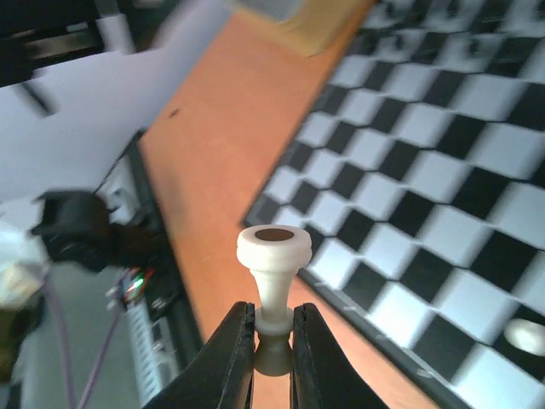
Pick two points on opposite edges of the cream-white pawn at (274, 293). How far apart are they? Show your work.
True size ≈ 3.9 cm
Endpoints: (274, 225), (274, 375)
Size in pixels = 375 − 225 = 150 px
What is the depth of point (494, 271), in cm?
19.6
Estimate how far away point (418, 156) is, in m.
0.249
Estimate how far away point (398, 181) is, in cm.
25.4
